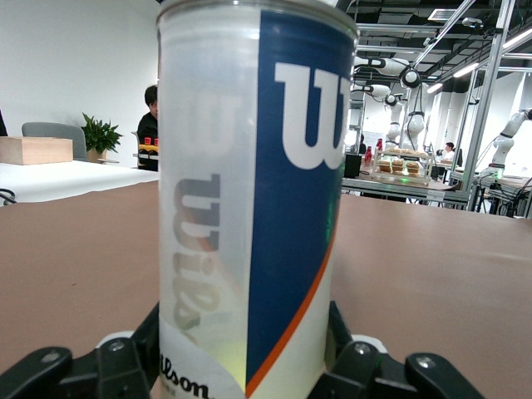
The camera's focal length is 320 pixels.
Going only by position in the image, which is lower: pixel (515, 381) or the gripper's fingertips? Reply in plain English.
Pixel (515, 381) is lower in the image.
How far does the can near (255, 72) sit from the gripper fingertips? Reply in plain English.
Around 127 millimetres to the can near (255, 72).
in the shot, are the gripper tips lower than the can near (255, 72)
Yes.
